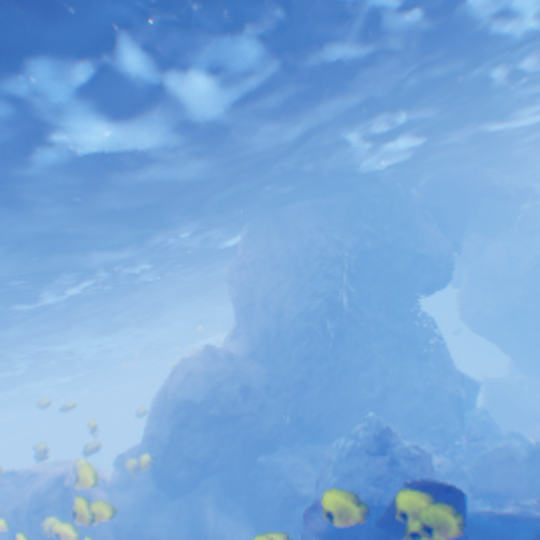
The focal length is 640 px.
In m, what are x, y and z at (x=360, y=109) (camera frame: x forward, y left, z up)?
(17.13, -2.41, 4.19)

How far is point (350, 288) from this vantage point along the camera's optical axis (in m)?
23.1

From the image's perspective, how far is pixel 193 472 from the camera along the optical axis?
18.8m

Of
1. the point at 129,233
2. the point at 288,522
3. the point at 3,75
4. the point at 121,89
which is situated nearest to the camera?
the point at 3,75

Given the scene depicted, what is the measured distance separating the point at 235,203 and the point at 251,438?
7.60 m

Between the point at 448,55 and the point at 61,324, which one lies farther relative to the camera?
the point at 61,324

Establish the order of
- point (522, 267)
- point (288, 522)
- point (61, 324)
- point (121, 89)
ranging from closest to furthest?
point (121, 89)
point (288, 522)
point (61, 324)
point (522, 267)

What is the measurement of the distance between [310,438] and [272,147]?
9511mm

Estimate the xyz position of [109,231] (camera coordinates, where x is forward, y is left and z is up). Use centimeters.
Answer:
(1994, 488, 111)

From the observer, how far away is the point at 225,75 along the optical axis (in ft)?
43.3

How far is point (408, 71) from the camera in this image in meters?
15.8

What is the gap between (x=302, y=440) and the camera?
20.7m

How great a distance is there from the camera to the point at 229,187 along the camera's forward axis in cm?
1966

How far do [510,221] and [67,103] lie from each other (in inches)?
976

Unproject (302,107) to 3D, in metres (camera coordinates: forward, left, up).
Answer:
(15.84, -0.81, 3.91)

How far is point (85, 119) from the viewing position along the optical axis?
13.1 m

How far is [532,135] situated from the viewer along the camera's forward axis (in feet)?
83.1

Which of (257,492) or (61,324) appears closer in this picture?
(257,492)

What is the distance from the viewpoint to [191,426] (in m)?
18.6

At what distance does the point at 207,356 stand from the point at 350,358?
564cm

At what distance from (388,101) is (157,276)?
13566 mm

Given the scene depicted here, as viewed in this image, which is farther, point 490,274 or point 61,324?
point 490,274

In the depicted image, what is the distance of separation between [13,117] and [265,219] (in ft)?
40.3
